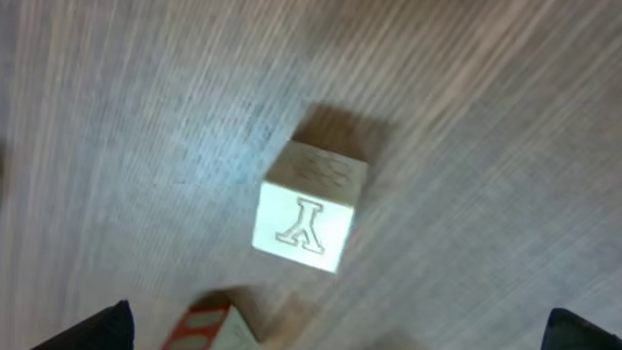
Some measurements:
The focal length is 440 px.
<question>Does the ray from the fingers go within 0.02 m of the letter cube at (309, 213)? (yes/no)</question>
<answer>yes</answer>
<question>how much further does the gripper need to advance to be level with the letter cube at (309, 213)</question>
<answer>0.050 m</answer>
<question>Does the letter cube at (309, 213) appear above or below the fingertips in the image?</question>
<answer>above</answer>
